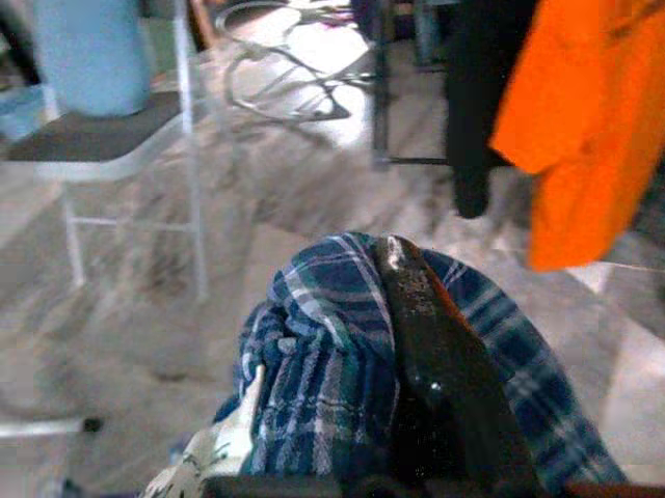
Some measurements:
Distance from camera to the spot at pixel (599, 399) minus distance to the spot at pixel (335, 336): what is it?
[1] 26.9 inches
[2] 58.4 inches
[1] 26.9 inches
Between the spot at pixel (416, 338) and the spot at pixel (152, 284), which is further from where the shot was taken?
[1] the spot at pixel (152, 284)
[2] the spot at pixel (416, 338)
[1] the spot at pixel (152, 284)
From where the camera sits, does the spot at pixel (566, 474) lie nearer than the spot at pixel (471, 234)?
[1] No
[2] Yes
[2] Yes
The spot at pixel (599, 399) is how far from the spot at pixel (152, 284)?
[1] 41.1 inches
[2] 62.2 inches
[3] 27.1 inches
[4] 94.1 inches
[1] 41.1 inches
Tell me how far into the scene the spot at pixel (49, 359) sits, measured from the camera.
[1] 39.0 inches
[2] 22.2 inches
[1] 39.0 inches
Distance between the spot at pixel (566, 474) and the spot at pixel (49, 359) please
[1] 10.6 inches
[2] 97.1 inches
[3] 46.4 inches
[4] 22.1 inches
[3] 46.4 inches
What is the true 3D distance from the spot at pixel (471, 234) to the spot at pixel (416, 338)?
[1] 42.1 inches
[2] 20.3 inches
[1] 42.1 inches
